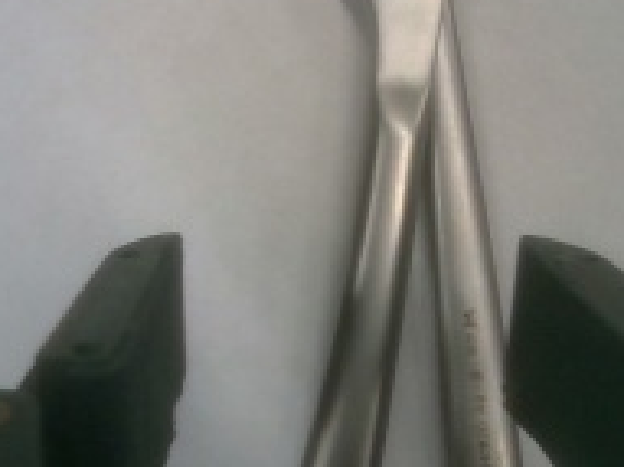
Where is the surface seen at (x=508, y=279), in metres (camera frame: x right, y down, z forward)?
(0.037, 0.009, 0.136)

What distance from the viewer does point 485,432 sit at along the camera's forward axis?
0.130 meters

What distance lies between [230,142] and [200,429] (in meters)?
0.055

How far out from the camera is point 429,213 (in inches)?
5.37

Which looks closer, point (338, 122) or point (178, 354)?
point (178, 354)

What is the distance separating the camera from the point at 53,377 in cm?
6.7

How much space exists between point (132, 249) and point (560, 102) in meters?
0.089

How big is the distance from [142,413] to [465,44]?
3.87 inches

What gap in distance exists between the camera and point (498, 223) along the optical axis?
0.449 ft

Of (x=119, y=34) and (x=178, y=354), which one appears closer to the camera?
(x=178, y=354)

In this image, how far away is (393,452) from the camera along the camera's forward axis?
133 millimetres

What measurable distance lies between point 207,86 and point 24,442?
0.092 m

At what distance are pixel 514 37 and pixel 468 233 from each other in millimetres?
40

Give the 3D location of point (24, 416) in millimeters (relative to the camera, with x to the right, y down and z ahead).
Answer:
(-27, 17, 64)

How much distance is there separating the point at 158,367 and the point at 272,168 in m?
0.062

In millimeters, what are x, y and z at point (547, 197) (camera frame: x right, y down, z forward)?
(45, -7, 137)

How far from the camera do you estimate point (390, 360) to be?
0.132 m

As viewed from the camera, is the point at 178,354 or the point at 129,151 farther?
the point at 129,151

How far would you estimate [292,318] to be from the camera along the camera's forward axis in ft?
0.444

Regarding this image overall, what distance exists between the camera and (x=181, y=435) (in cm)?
13.3

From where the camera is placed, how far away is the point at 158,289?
87mm
